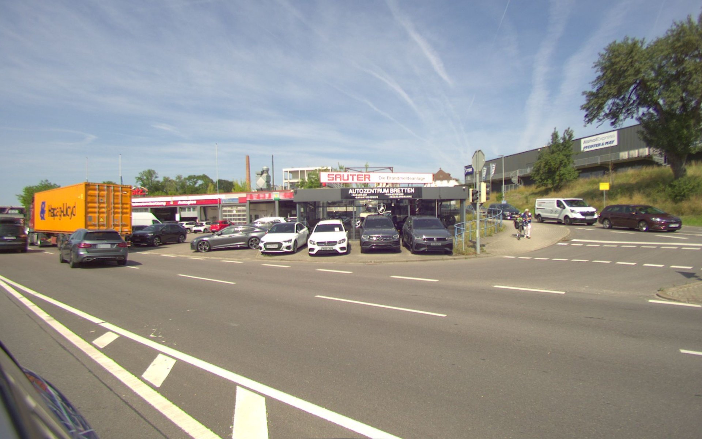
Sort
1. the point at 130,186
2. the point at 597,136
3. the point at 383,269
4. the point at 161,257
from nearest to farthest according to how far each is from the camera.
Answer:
the point at 383,269, the point at 161,257, the point at 130,186, the point at 597,136

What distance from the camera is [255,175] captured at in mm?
64517

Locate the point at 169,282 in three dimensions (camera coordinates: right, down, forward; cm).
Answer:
(-503, 177, 1039)

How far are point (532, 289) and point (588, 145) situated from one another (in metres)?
60.4

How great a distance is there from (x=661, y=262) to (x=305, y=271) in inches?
450

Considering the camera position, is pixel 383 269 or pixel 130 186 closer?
pixel 383 269

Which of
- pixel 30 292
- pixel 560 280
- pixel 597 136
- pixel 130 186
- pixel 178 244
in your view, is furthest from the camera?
pixel 597 136

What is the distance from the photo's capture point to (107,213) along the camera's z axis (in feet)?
67.1

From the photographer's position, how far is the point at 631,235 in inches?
731

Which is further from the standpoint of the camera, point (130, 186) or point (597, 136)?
point (597, 136)

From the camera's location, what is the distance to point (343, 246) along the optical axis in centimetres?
1654

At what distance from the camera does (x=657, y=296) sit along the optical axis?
305 inches

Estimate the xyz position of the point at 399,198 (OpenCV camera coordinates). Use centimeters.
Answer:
(328, -120, 2225)

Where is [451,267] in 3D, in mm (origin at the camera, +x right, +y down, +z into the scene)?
(3868, 1738, 13292)

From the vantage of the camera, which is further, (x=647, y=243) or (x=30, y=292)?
(x=647, y=243)

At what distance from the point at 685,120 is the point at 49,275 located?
4134 centimetres

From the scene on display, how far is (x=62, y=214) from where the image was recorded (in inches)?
916

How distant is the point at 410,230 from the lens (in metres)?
17.0

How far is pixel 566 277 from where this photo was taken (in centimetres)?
1036

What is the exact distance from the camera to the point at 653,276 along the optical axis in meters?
9.72

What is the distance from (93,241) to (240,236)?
823 cm

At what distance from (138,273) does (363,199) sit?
13.2 meters

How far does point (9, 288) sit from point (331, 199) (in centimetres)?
1557
